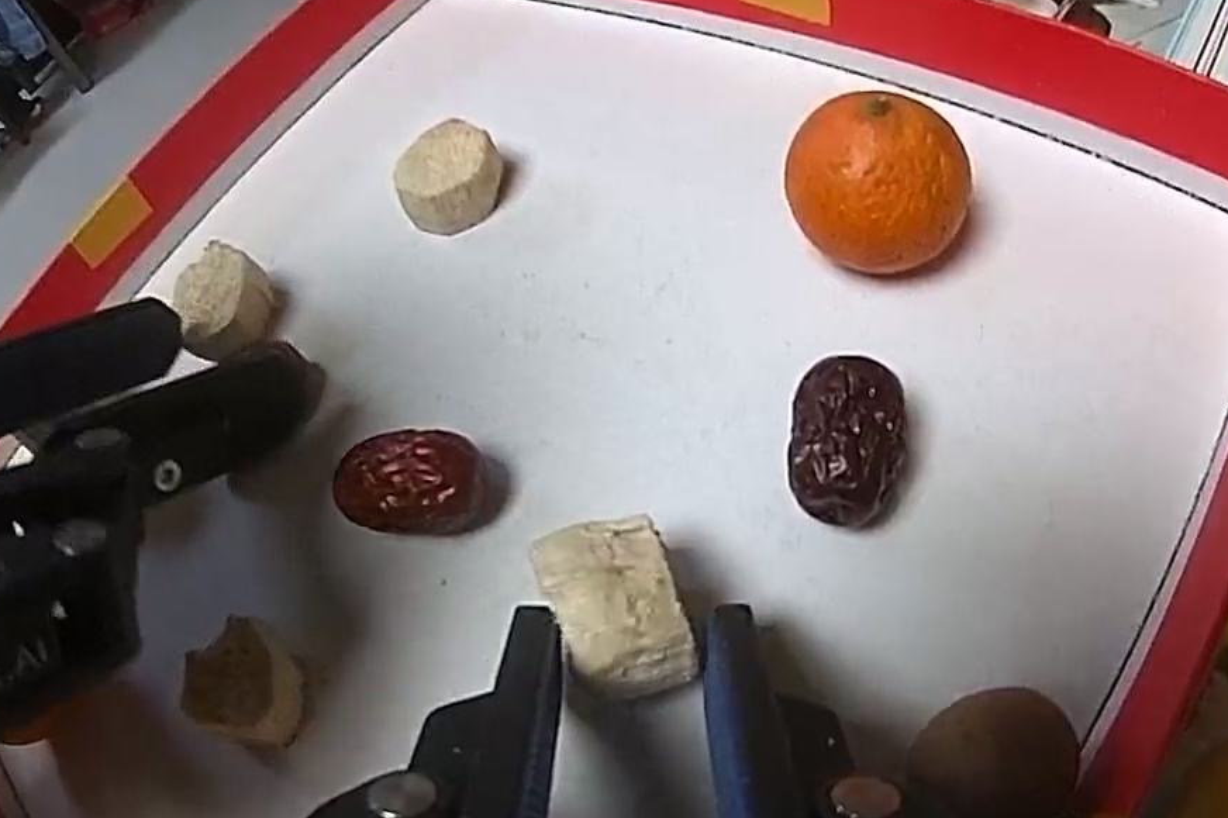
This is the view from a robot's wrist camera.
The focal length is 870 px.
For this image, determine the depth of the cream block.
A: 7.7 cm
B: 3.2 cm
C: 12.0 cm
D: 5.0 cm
C
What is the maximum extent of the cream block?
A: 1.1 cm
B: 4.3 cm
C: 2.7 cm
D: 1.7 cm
C
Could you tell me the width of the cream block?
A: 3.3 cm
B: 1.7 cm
B
